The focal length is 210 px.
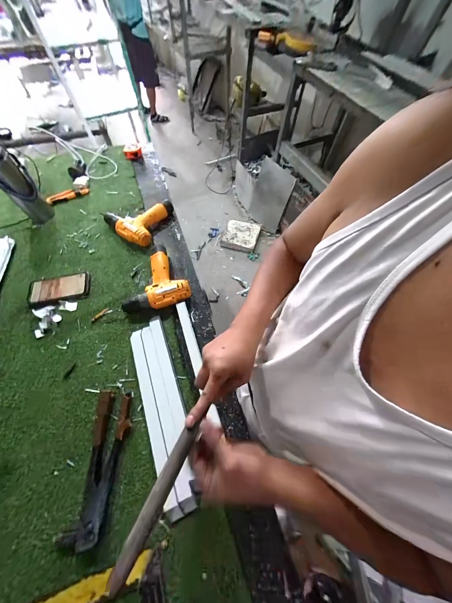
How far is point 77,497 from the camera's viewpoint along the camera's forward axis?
0.407 m

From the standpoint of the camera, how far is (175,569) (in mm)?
376

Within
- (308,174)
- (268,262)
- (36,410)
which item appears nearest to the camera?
(268,262)

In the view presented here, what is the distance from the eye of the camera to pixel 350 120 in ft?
3.718

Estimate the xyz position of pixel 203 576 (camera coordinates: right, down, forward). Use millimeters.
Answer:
(-40, 483, 375)

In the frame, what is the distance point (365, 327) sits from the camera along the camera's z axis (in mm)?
189

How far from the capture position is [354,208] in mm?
210

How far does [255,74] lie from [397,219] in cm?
203.6

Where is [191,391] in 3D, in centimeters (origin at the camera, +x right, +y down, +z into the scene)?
(-8.3, 21.4, 50.8)

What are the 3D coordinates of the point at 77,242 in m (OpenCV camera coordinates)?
(-0.484, -0.193, 0.693)

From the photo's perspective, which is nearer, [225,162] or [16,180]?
[16,180]

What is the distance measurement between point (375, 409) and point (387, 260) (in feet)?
0.430

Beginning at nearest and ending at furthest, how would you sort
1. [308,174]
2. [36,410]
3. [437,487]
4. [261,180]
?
[437,487] < [36,410] < [308,174] < [261,180]

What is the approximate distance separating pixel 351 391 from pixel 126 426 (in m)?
0.465

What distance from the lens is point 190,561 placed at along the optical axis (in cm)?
38.5

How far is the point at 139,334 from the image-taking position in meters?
0.558

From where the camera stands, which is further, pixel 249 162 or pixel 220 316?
pixel 249 162

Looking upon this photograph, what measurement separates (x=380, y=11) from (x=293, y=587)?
242.9 centimetres

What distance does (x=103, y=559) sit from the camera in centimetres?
37.2

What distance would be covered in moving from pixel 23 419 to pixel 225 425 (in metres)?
0.451

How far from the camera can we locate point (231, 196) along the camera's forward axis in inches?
84.62

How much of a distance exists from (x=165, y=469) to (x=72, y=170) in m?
1.019

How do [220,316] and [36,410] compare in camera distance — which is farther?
[220,316]
